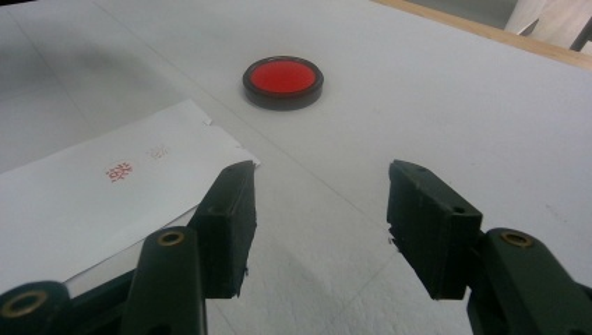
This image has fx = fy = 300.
How far does the slip at (90, 189) lie from the point of view of this shot (metres)?
=> 0.19 metres.
Quick one: depth of the spot at pixel (31, 212) (metres)?
=> 0.17 metres.
Estimate the distance between the camera and the spot at pixel (433, 154). Measure in metres.
=> 0.21 metres.
